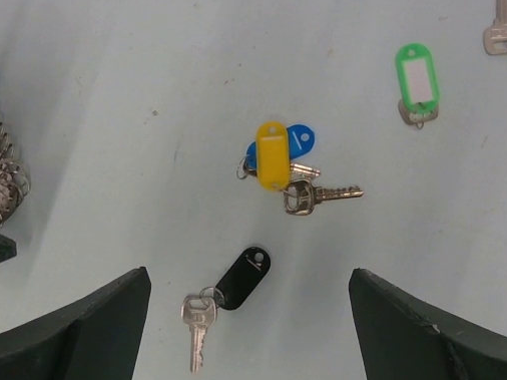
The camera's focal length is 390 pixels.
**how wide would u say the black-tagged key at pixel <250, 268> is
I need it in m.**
0.022 m

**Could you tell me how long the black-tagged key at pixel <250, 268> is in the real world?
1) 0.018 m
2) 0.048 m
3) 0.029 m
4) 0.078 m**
2

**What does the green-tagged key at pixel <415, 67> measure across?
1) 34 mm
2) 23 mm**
2

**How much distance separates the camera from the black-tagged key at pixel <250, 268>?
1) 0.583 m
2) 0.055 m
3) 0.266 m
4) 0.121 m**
3

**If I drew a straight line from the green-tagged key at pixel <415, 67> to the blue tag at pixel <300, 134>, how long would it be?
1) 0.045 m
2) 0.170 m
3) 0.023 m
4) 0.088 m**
4

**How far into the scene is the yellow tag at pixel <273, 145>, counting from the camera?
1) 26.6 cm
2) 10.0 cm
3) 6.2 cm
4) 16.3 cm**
1

